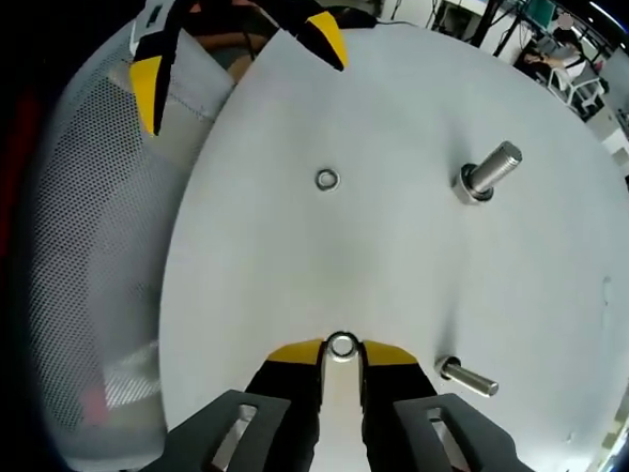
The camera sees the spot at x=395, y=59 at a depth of 21.6 centimetres.
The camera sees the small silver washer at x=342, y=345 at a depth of 12.3 centimetres.
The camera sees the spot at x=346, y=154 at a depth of 17.5 centimetres.
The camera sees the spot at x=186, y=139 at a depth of 19.4 centimetres.
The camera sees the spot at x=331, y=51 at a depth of 11.9 centimetres.
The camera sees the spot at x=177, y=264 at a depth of 16.2 centimetres.
